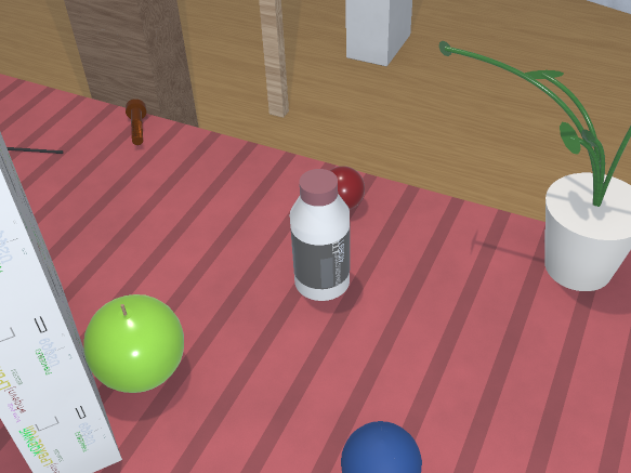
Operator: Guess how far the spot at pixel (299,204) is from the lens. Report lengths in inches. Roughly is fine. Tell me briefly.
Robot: The spot at pixel (299,204) appears at a camera distance of 23 inches.
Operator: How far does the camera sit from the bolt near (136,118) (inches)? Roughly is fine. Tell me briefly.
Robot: The bolt near (136,118) has a depth from the camera of 32 inches.
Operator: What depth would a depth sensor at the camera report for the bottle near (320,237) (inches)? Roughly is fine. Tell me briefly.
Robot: From where the picture was taken, the bottle near (320,237) is about 23 inches away.
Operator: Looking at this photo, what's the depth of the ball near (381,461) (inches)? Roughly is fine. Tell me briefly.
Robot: The depth of the ball near (381,461) is 19 inches.
